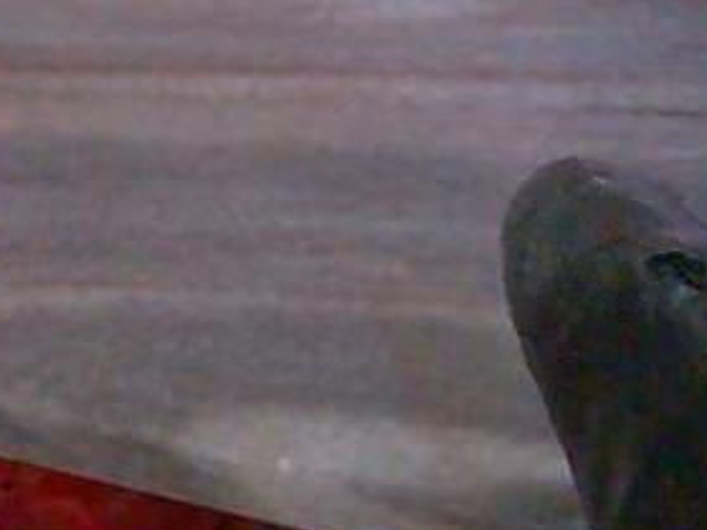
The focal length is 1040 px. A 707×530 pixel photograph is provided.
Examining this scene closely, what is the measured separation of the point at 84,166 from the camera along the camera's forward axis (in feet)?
0.585

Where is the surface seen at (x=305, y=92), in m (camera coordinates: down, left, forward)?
(-0.032, 0.009, 0.190)

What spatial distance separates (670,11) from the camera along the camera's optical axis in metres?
0.201

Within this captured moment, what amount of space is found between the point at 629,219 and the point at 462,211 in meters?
0.079

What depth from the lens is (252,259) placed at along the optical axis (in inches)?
6.37

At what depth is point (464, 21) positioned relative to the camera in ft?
0.668

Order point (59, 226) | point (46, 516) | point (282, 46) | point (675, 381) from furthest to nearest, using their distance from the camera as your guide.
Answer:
1. point (46, 516)
2. point (282, 46)
3. point (59, 226)
4. point (675, 381)

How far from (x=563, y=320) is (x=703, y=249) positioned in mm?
15

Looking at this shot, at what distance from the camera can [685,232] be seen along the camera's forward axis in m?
0.086

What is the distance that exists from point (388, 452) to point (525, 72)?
0.083 meters

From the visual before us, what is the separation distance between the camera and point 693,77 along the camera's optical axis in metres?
0.188

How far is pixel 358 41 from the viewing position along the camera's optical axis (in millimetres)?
201

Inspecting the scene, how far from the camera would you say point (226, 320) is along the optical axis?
0.505 feet

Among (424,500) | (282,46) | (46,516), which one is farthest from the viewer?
(46,516)

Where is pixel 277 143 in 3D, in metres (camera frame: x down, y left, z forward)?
(-0.021, 0.014, 0.181)

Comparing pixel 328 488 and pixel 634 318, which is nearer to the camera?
pixel 634 318

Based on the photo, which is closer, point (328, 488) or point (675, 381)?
point (675, 381)

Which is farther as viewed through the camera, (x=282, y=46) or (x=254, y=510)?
(x=282, y=46)

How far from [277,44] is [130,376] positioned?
82 millimetres

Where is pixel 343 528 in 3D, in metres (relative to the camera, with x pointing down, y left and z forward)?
(0.035, 0.002, 0.142)

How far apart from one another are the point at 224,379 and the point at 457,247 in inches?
1.65

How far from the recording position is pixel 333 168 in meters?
0.176

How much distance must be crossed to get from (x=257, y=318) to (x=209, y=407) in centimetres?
1.6
